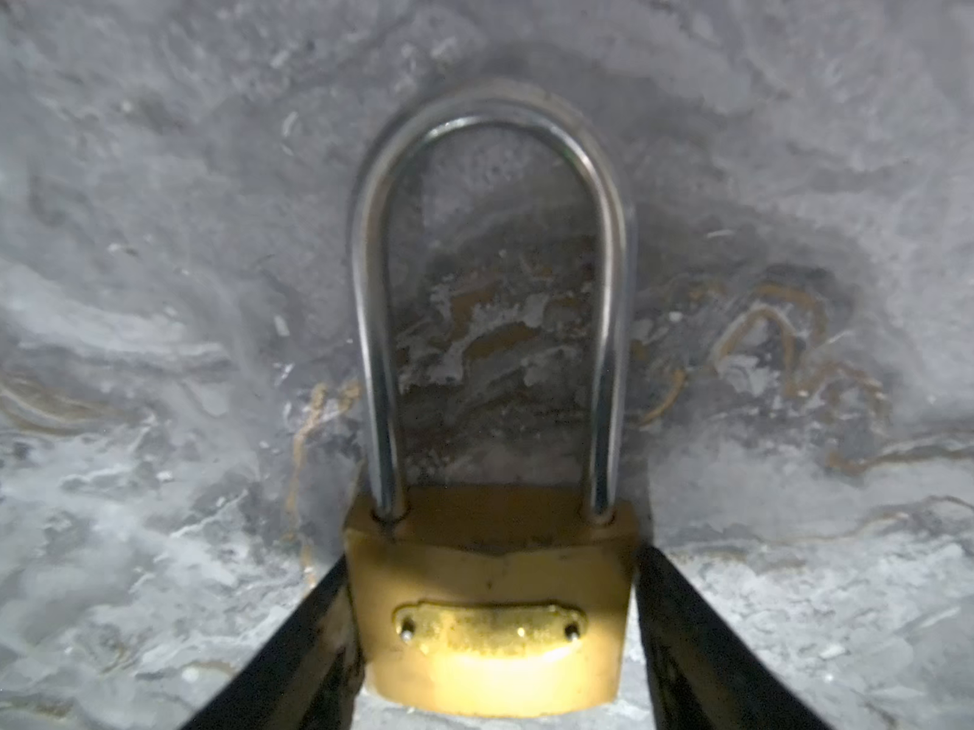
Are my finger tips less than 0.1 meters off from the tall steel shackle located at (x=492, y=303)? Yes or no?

Yes

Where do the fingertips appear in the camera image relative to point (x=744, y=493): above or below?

Below

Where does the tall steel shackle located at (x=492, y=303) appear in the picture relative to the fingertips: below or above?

Above

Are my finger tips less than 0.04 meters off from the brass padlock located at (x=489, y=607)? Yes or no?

Yes

